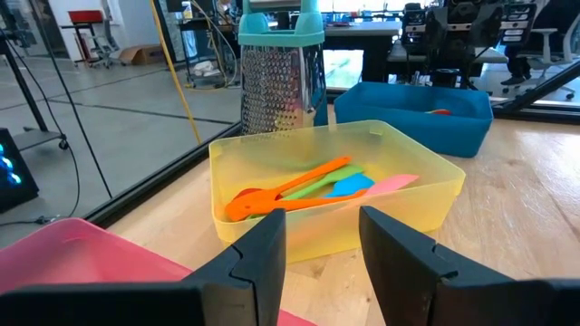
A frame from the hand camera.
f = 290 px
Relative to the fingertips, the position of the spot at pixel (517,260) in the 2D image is lower.
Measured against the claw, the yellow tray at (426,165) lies right.
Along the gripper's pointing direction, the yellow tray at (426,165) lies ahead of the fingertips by 225 millimetres.
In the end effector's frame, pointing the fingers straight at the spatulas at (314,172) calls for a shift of 18 millimetres to the right and 92 millimetres down.
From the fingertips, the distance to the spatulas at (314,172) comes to 298 millimetres.
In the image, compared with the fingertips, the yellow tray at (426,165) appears higher.
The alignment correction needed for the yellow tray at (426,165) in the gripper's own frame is 145 millimetres to the right and 60 millimetres down.
